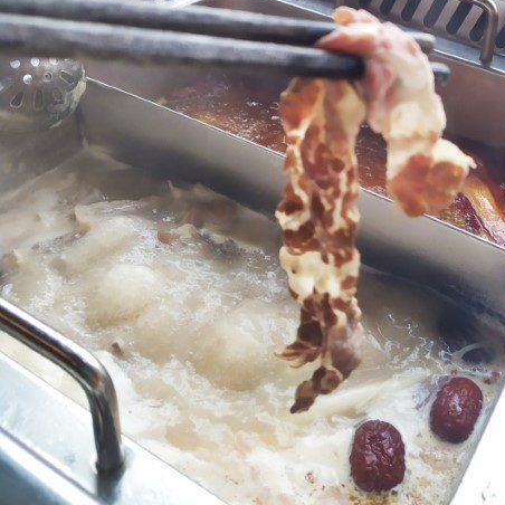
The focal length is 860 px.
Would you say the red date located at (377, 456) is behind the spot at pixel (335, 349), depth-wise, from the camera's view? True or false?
True
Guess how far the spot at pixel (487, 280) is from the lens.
39.5 cm from the camera.
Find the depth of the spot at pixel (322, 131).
26.2 cm.
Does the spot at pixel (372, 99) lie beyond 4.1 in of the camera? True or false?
True
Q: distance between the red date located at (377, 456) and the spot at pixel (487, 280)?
About 10.5 cm, straight-line.
